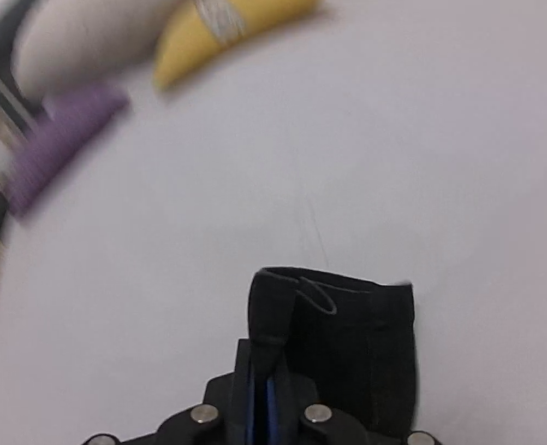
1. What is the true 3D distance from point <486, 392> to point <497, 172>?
0.211 m
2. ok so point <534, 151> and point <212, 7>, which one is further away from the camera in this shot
point <212, 7>
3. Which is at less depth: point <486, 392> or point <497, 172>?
point <486, 392>
